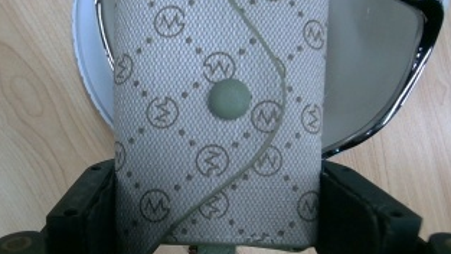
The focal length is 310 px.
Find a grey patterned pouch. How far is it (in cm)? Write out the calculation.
Position in the image: (218, 117)
Edges: (115, 126), (322, 126)
Size in pixels = 322 − 115 = 207 px
Real size ≈ 5.4 cm
Distance from the camera = focal length × real size / size in pixels = 310 × 5.4 / 207 = 8.1 cm
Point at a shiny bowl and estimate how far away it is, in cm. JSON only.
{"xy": [411, 81], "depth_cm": 11.5}
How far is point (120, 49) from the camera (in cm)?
8.0
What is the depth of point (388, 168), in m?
0.254
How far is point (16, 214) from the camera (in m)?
0.191
